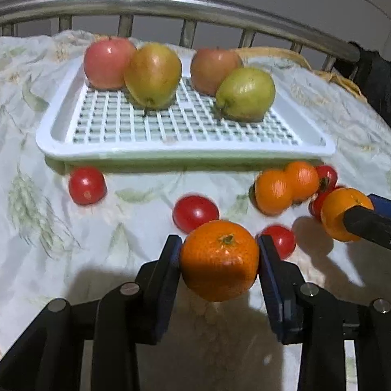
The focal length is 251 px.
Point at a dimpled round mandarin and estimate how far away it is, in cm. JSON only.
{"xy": [220, 265], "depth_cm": 9.9}
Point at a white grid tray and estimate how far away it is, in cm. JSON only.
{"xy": [181, 148], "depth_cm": 19.7}
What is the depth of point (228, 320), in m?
0.136
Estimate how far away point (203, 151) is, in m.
0.204
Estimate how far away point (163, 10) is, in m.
0.419
